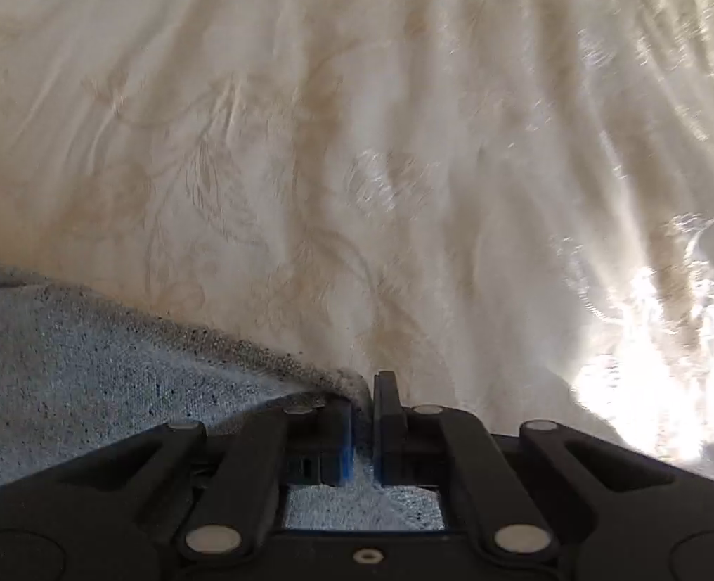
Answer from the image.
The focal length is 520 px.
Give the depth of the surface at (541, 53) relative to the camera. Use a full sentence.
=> The camera sees the surface at (541, 53) at a depth of 16.5 inches.
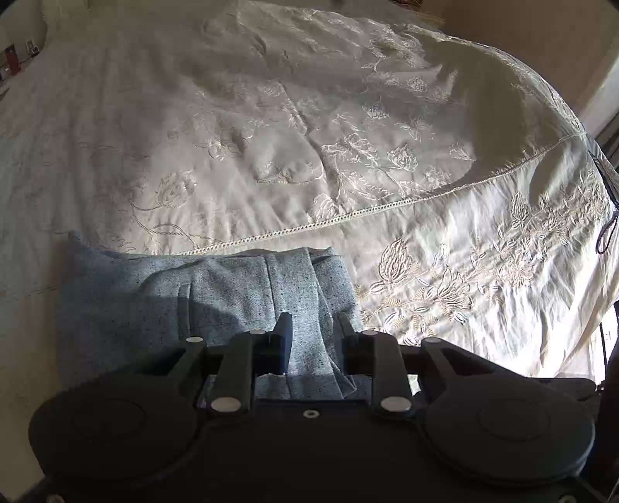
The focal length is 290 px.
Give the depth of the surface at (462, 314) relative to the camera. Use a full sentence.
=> The camera sees the surface at (462, 314) at a depth of 11.9 inches.
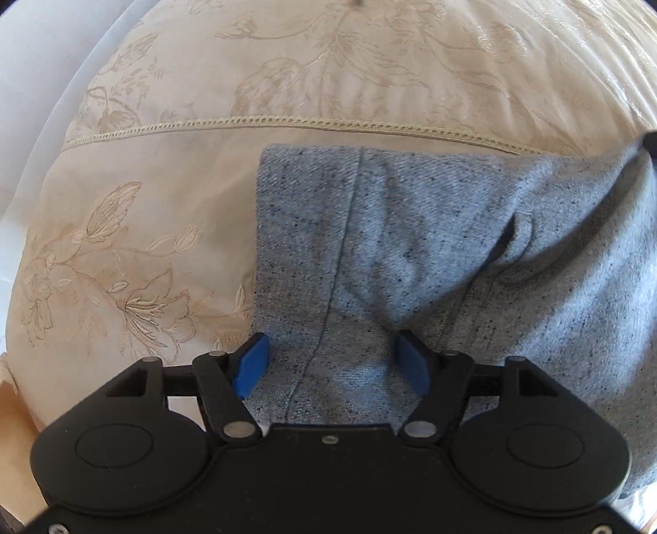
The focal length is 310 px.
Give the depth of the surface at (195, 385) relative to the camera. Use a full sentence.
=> The camera sees the surface at (195, 385) at a depth of 3.4 inches.
